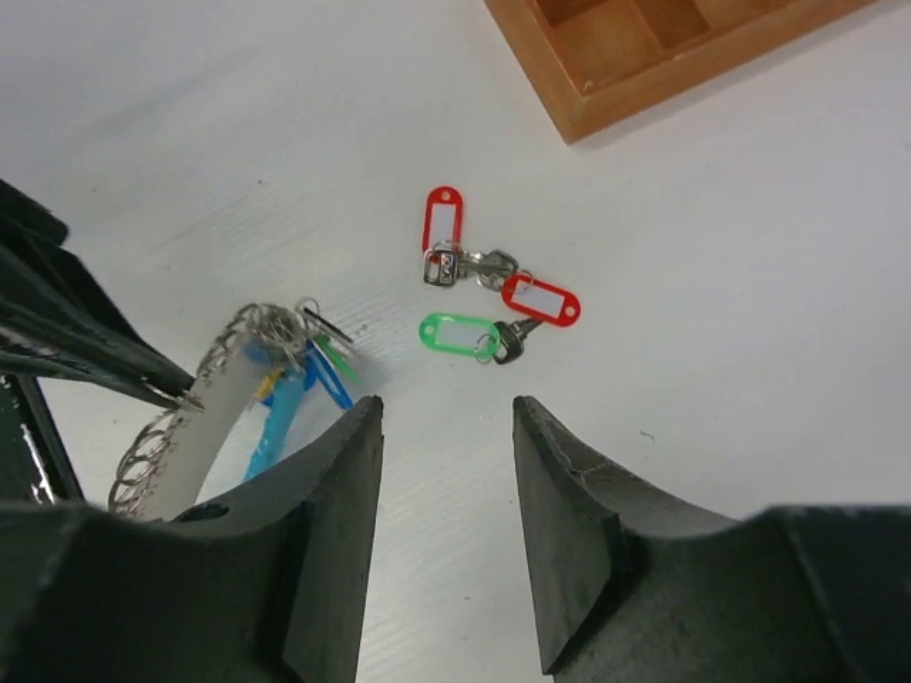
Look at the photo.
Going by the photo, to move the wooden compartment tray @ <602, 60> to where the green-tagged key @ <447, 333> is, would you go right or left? Left
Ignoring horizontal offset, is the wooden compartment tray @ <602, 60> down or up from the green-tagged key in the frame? Up
